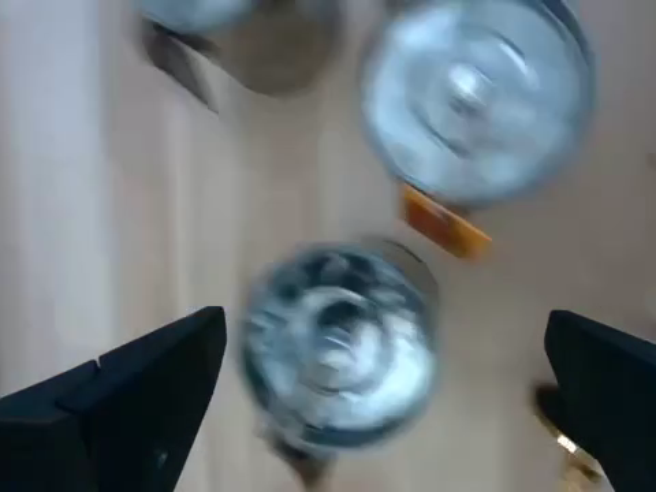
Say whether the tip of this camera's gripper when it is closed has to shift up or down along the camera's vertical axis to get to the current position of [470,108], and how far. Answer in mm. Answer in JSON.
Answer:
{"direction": "up", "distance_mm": 66}

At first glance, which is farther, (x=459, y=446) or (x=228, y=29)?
(x=459, y=446)

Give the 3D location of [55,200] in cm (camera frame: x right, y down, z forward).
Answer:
(-17.5, -2.9, 28.8)

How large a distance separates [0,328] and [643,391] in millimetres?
360

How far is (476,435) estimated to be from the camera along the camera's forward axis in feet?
0.760

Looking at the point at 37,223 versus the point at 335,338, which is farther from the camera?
the point at 37,223

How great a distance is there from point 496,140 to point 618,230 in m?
0.115

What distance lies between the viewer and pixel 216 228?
0.262m

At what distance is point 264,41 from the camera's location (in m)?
0.187

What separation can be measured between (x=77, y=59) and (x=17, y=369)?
208 millimetres

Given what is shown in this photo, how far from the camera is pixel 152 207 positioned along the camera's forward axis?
0.272m

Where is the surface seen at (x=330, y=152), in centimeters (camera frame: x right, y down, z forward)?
(0.1, -5.1, 24.4)

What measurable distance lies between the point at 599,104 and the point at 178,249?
24.1cm

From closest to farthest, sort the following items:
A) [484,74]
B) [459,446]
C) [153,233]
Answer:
[484,74], [459,446], [153,233]

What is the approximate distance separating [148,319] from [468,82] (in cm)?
22.7

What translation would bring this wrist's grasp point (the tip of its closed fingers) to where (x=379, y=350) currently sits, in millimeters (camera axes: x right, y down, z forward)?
(4, 17, 46)

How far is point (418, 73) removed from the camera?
149mm

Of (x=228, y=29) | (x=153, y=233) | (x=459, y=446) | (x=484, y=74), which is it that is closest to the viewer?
(x=484, y=74)

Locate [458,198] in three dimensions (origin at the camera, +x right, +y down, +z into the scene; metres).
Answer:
(0.043, -0.016, 0.144)

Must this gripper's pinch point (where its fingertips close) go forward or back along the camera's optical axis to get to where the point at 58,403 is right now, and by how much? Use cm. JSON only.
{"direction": "back", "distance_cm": 4.8}

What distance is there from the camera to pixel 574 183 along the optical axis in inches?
8.47

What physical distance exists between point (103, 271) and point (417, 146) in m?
0.223

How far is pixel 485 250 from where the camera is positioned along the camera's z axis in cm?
22.7

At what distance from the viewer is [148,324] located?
276mm

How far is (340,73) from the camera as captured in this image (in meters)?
0.241

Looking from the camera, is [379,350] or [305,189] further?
[305,189]

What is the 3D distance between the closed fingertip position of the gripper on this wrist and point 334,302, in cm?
5.0
